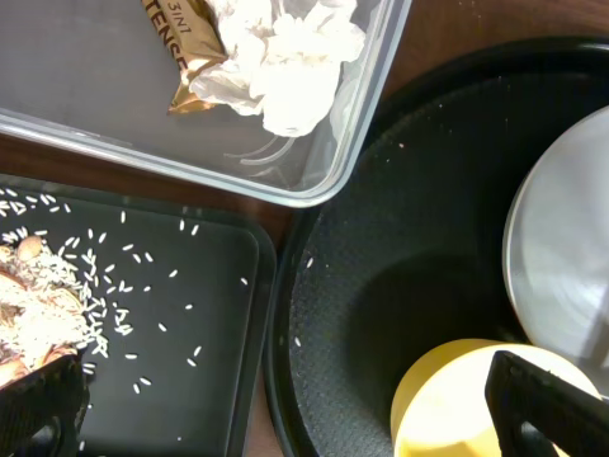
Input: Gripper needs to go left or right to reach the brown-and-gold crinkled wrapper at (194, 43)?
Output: left
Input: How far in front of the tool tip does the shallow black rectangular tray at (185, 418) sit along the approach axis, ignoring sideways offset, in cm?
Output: 10.9 centimetres
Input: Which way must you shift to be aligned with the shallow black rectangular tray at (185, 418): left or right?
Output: left
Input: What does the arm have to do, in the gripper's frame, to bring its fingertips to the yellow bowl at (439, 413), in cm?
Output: 9.5 centimetres to the right, then 14.7 centimetres down, then 11.2 centimetres forward
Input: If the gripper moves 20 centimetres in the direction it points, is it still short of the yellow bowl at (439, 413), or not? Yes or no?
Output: no
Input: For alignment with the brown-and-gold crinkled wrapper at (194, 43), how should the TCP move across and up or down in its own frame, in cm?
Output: 4.9 centimetres to the left, then 6.5 centimetres up
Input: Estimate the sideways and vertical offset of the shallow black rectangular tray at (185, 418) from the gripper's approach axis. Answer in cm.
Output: 6.5 centimetres to the left, then 14.8 centimetres down
